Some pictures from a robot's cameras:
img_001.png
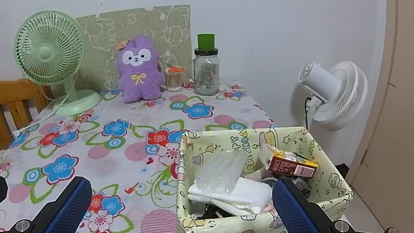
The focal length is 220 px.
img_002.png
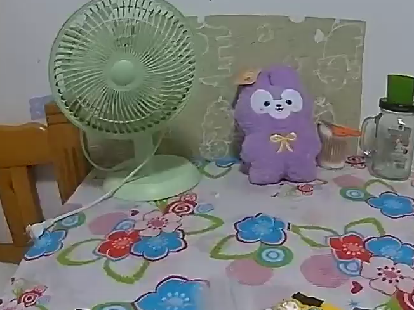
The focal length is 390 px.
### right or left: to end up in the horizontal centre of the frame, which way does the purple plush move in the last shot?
left

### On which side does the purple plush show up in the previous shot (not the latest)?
left

